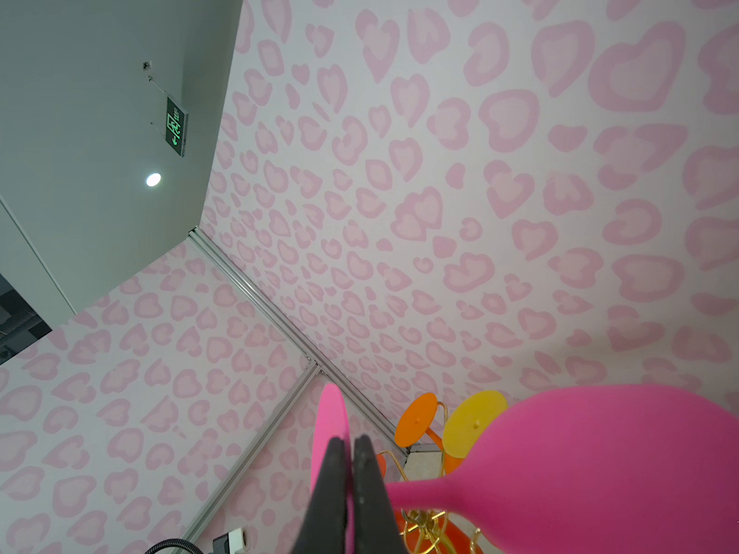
### what depth is point 446,197 at
(in cm) Round it. Number only.
51

### what depth is point 604,108 at
(in cm) Round it. Number only.
37

### what depth is point 555,95 at
(in cm) Round it. Number only.
38

### what depth is point 14,366 at
(in cm) Round it. Number only.
63

